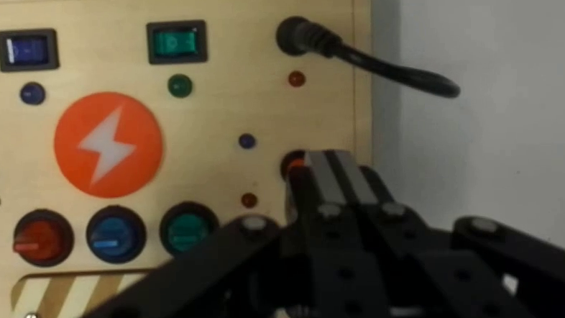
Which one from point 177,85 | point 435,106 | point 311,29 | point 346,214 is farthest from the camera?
point 435,106

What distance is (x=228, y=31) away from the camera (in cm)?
18.9

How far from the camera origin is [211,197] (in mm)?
205

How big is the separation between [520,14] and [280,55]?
0.100 m

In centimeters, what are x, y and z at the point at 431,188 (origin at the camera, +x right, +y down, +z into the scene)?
(6.2, 1.2, 23.0)

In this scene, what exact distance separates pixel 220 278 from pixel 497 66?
0.165 meters

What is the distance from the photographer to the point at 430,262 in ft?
0.352

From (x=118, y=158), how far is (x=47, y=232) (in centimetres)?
4.1

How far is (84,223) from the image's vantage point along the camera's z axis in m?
0.204

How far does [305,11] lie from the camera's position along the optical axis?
18.9 centimetres

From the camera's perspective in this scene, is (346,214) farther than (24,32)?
No

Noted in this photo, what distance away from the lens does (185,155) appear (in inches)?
7.90

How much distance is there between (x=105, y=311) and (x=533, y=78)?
0.195 metres

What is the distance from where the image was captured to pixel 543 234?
237 mm

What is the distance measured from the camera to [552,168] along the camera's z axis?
0.231m

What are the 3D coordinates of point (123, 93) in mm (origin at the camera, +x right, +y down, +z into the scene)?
(-60, -25, 194)

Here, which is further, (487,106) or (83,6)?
(487,106)

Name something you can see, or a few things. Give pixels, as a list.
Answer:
- red-orange button [295,164]
- black cable [402,73]
